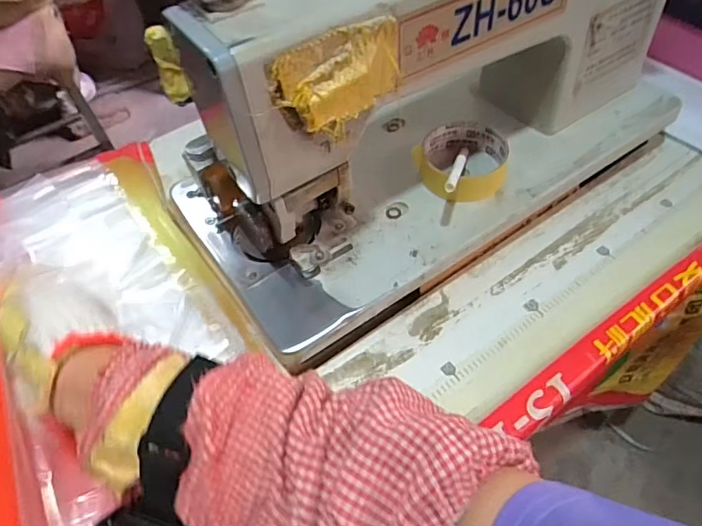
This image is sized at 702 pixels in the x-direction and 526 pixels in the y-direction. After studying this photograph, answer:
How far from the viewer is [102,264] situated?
0.47m

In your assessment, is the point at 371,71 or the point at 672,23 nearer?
the point at 371,71

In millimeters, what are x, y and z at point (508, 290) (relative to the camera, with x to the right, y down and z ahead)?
(147, 26, 473)

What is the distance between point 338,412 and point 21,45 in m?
1.42

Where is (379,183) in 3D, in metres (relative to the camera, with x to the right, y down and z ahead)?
(0.028, -0.078, 0.498)

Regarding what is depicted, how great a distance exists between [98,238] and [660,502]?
4.009 ft

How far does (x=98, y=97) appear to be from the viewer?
1892mm

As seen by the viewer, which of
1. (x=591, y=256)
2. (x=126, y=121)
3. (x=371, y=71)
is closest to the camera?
(x=371, y=71)

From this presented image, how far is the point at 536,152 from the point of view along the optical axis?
0.51 metres

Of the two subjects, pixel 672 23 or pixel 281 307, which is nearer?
pixel 281 307

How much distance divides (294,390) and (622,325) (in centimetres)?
32.3

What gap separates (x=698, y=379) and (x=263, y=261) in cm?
99.3

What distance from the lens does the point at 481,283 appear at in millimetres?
479

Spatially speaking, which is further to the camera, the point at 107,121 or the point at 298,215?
the point at 107,121

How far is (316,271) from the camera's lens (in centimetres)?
42.7

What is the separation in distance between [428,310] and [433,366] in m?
0.06

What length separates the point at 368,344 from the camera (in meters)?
0.45

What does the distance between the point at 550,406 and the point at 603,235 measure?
0.20 m

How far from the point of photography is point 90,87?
1.87 m

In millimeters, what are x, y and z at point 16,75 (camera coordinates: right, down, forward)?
(-825, -465, 1288)

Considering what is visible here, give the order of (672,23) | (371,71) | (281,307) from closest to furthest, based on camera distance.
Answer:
(371,71) < (281,307) < (672,23)

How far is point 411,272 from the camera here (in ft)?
1.40

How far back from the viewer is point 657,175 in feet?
1.80
